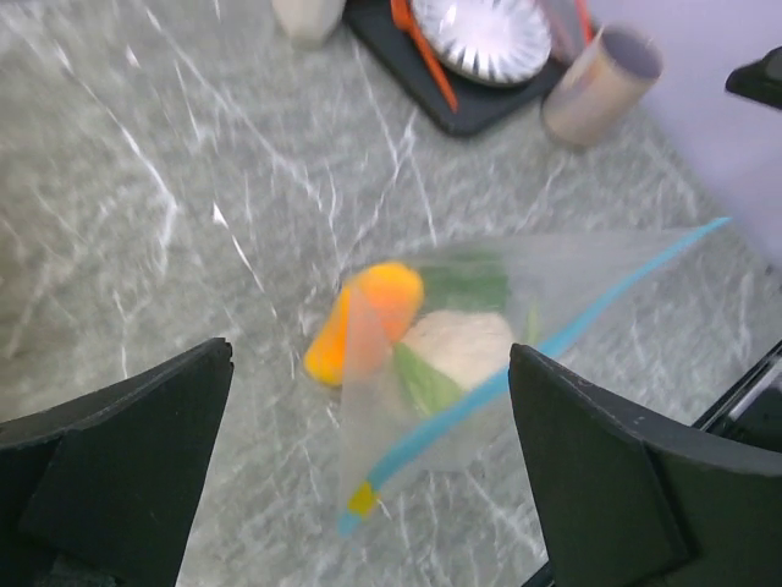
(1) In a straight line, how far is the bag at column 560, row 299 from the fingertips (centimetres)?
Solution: 41.8
